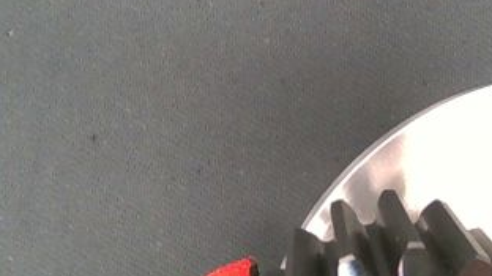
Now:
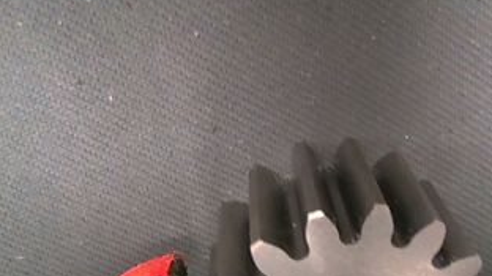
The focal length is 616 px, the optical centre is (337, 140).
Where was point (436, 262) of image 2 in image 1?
on the gripper
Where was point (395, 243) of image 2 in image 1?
on the gripper
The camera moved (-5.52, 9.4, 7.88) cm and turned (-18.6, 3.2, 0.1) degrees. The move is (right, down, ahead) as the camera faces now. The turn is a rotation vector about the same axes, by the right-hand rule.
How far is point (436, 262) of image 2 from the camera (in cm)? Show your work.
In image 1: it moves with the camera, so can't triangulate
Estimated depth ≈ 8.5 cm
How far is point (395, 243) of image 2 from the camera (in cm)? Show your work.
In image 1: it moves with the camera, so can't triangulate
Estimated depth ≈ 8.2 cm
